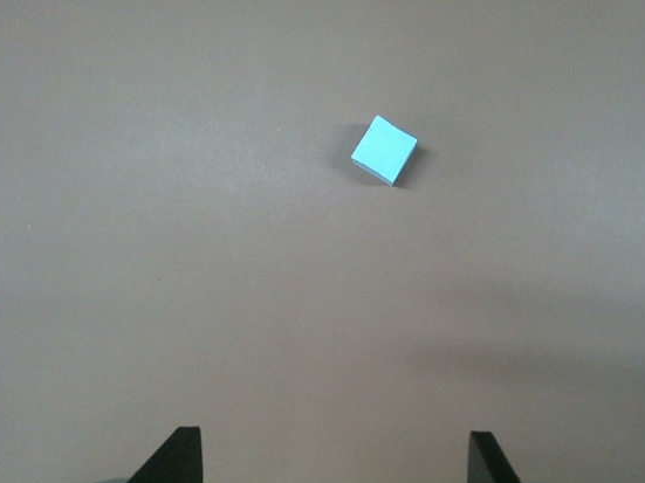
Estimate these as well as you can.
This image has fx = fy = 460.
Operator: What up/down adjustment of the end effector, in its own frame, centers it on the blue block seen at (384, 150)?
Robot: The up/down move of the end effector in its own frame that lines it up with the blue block seen at (384, 150) is 192 mm up.
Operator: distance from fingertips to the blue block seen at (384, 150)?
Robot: Around 448 mm to the blue block seen at (384, 150).
